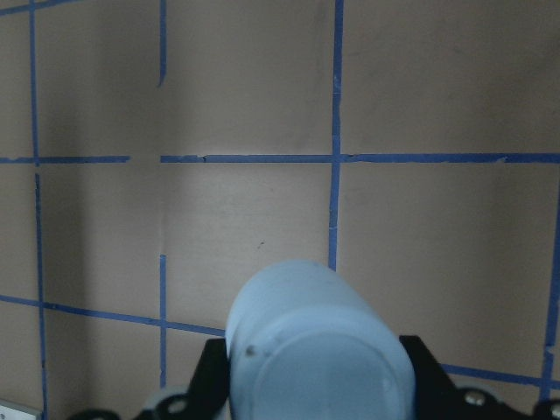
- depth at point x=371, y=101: 471 mm
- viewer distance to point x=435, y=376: 121 mm
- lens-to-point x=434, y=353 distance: 472 mm
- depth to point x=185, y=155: 559 mm
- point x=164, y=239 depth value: 582 mm
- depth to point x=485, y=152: 436 mm
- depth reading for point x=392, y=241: 477 mm
